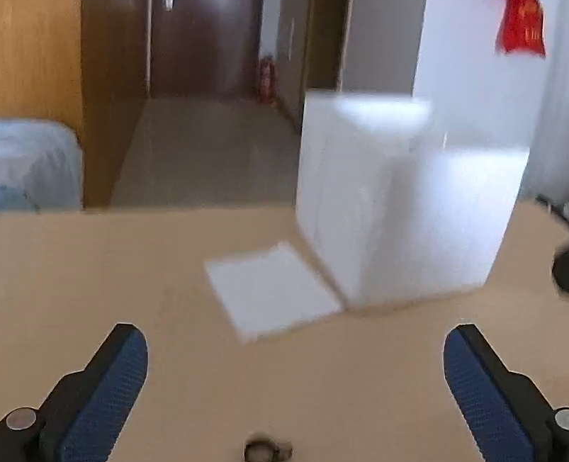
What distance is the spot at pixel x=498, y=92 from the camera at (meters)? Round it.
1.65 m
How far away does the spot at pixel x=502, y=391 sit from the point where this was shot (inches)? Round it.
3 in
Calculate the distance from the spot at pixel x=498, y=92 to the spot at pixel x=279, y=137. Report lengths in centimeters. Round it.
172 cm
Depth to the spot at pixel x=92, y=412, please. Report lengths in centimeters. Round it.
8 cm
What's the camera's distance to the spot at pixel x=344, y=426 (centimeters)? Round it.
29 cm
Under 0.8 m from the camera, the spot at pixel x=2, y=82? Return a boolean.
false
